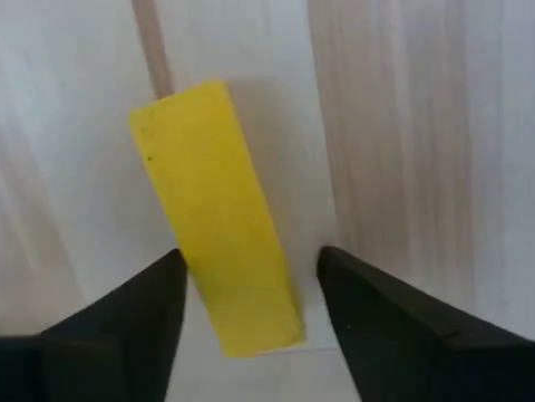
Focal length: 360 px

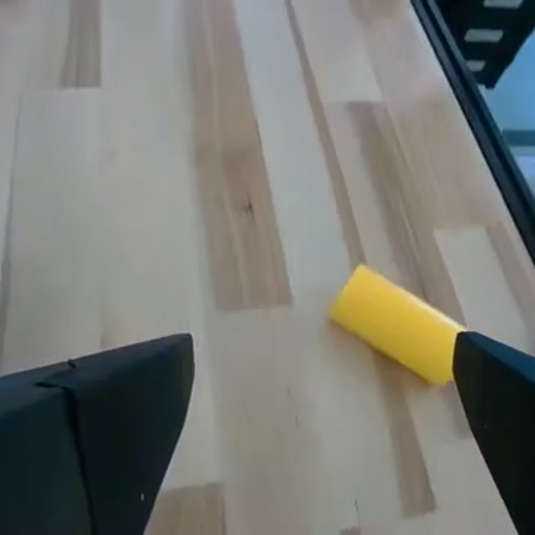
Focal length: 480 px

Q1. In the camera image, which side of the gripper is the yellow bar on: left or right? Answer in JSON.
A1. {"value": "right"}

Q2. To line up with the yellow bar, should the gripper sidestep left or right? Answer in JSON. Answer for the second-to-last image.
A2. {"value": "left"}

